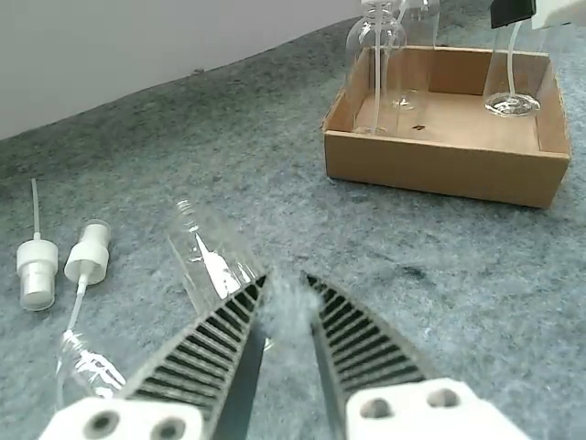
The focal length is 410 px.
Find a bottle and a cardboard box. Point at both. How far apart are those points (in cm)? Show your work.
Bottle: at (375, 41), depth ≈ 28.0 cm
Cardboard box: at (469, 151), depth ≈ 25.8 cm
Gap across the image ≈ 9.5 cm
Depth gap = 28.0 − 25.8 = 2.2 cm
Distance = √(gap across the image² + depth gap²) = √(9.5² + 2.2²) = 9.8 cm
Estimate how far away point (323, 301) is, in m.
0.12
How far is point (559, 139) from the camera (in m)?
0.27
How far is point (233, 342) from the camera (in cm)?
10.2
